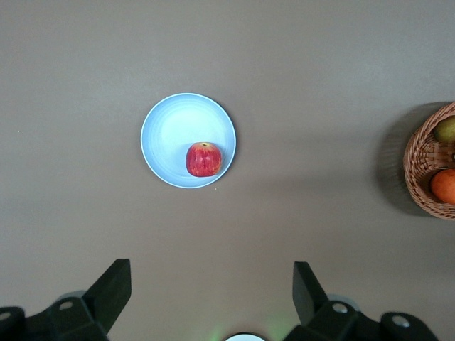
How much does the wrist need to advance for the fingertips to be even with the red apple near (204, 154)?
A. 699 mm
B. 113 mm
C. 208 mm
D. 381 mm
D
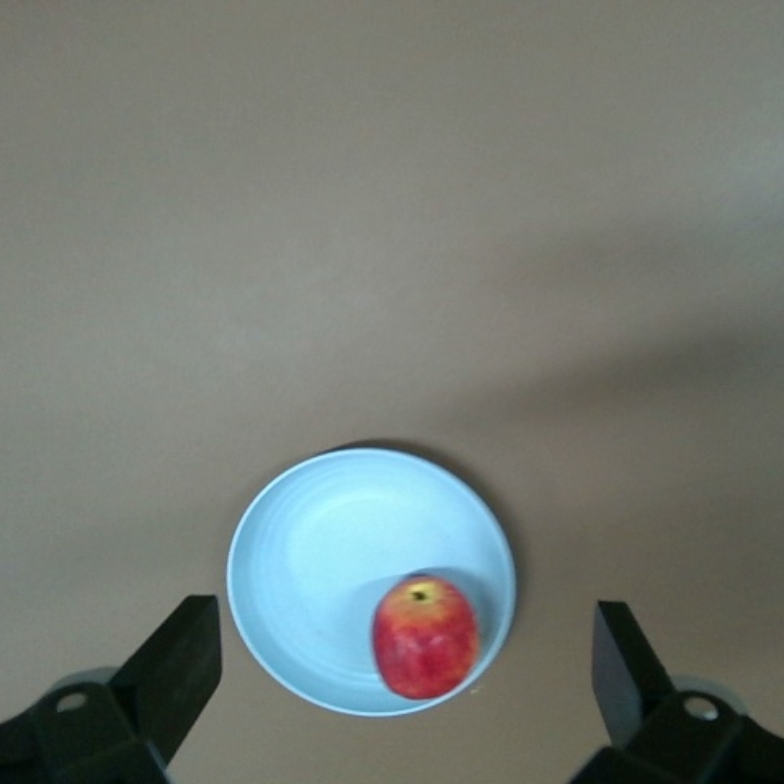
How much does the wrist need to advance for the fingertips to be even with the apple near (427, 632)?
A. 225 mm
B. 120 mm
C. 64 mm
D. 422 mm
A
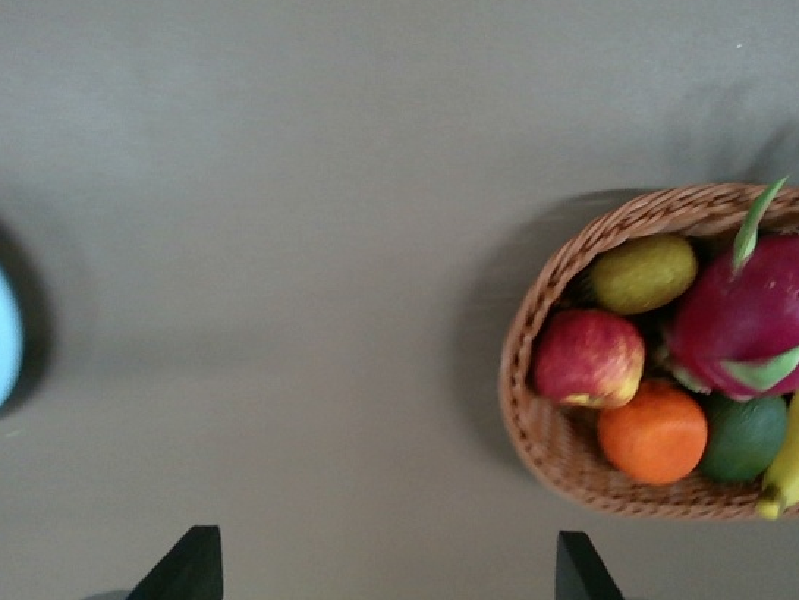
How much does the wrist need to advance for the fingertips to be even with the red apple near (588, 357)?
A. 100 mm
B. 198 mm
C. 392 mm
B
